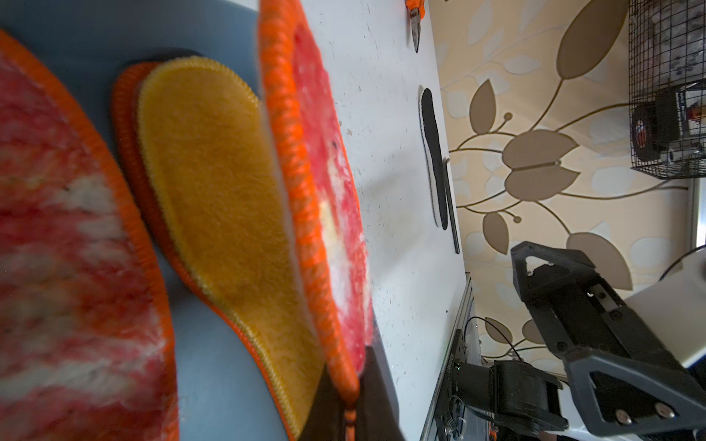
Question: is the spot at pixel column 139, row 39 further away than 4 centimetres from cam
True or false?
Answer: true

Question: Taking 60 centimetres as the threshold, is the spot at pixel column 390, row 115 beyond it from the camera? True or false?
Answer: false

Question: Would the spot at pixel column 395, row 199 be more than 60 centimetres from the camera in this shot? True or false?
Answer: false

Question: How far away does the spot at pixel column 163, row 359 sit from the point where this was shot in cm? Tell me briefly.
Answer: Estimated at 8 centimetres.

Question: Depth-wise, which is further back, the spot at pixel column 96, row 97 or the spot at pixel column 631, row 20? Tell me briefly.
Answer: the spot at pixel column 631, row 20

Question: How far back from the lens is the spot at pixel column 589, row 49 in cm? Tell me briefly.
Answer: Roughly 47 centimetres.

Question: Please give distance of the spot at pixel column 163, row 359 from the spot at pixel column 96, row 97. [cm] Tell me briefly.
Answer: roughly 9 centimetres

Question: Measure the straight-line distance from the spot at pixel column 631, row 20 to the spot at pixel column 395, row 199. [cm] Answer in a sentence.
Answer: The distance is about 54 centimetres.

